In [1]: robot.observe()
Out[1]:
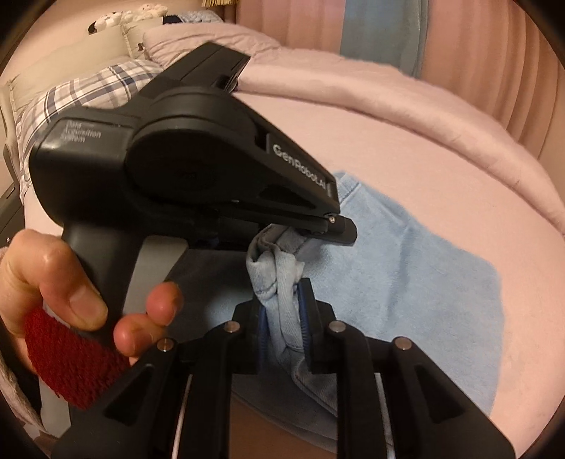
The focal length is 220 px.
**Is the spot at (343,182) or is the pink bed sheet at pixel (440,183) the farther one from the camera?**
the pink bed sheet at pixel (440,183)

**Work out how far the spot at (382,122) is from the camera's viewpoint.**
389 millimeters

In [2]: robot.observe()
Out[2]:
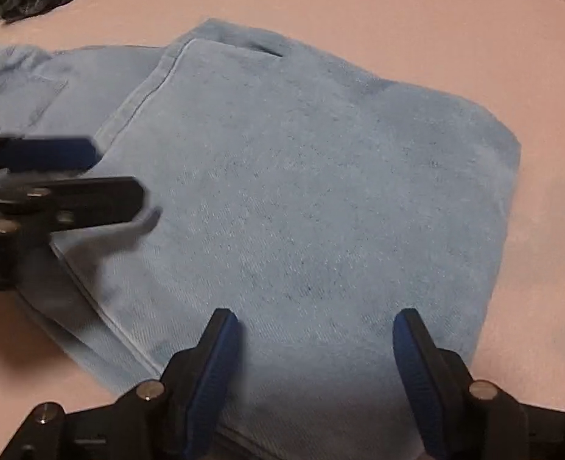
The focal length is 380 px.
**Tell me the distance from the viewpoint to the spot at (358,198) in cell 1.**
187 millimeters

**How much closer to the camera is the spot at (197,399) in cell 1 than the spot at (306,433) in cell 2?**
61 millimeters

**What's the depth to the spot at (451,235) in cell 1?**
186 millimeters

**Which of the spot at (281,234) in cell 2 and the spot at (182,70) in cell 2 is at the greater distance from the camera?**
the spot at (182,70) in cell 2

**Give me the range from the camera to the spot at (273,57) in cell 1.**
731 millimeters

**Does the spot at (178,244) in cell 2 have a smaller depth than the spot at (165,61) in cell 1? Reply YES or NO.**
YES

